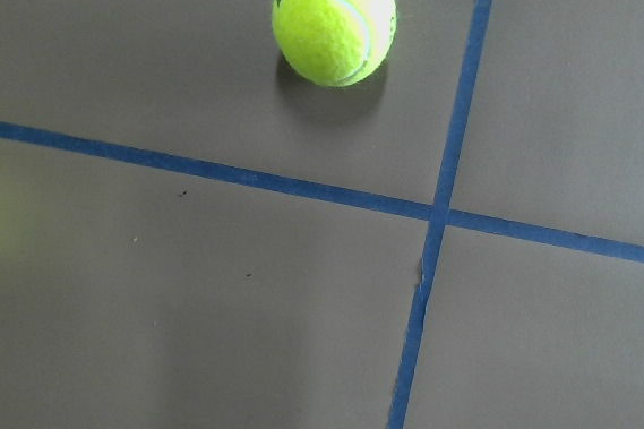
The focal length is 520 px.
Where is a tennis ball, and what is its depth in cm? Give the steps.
Pixel: (333, 29)
Endpoints: (275, 36), (393, 36)
Span in pixels = 393 − 275 = 118 px
True span ≈ 6.2 cm
Distance = focal length × true span / span in pixels = 520 × 6.2 / 118 = 27.3 cm
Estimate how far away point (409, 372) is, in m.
0.335
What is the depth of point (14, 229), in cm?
33.2
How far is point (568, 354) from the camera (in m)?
0.334
